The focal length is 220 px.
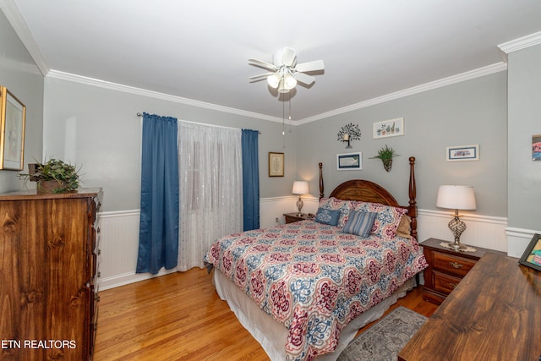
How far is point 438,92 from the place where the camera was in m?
2.83

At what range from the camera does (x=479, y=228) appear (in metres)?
2.57

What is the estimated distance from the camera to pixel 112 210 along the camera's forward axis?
290cm

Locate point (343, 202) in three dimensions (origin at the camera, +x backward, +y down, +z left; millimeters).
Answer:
(-3510, 349, -1161)

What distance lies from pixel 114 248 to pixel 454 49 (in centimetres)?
445

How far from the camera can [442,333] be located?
2.90 feet

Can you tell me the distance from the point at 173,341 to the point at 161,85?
290 cm

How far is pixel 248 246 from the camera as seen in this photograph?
2.39 meters

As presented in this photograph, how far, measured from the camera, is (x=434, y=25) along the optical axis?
1.77 metres

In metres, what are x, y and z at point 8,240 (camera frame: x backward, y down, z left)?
(-1.20, 0.33, 1.43)

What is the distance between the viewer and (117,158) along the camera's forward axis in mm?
2928

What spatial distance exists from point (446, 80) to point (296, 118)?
245 cm

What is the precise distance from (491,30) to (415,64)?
2.01 feet

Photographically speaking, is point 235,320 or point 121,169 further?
point 121,169

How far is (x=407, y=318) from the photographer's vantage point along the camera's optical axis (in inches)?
89.0

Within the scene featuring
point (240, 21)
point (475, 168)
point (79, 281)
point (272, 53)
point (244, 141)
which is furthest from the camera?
point (244, 141)

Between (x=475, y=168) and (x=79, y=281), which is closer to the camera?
(x=79, y=281)

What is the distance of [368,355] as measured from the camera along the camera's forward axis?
1845 millimetres

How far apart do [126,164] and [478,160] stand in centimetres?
438

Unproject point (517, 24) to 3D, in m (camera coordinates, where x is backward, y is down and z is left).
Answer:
(-1.76, -1.24, -1.97)

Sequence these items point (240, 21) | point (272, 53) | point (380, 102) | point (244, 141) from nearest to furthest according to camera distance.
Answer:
point (240, 21)
point (272, 53)
point (380, 102)
point (244, 141)

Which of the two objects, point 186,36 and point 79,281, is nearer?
point 79,281

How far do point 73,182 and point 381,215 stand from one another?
3.18 m
